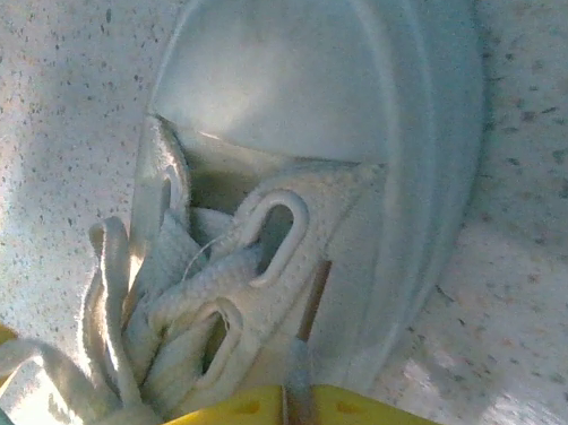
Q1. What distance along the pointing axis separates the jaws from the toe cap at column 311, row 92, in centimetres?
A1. about 2.4 centimetres

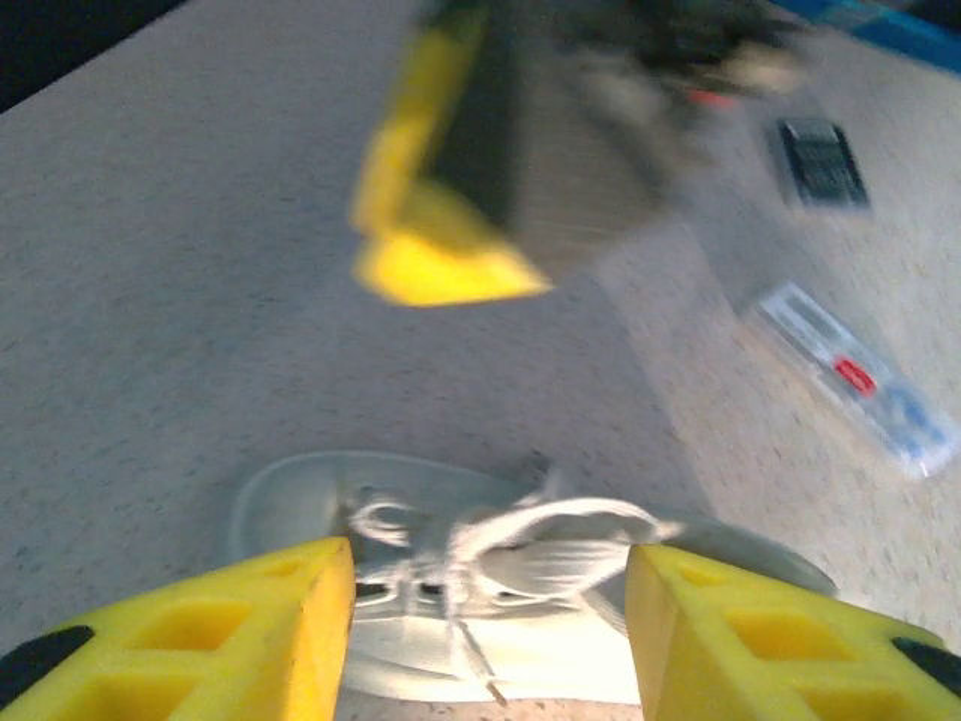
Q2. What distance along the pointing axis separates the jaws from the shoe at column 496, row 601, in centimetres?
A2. about 7.4 centimetres

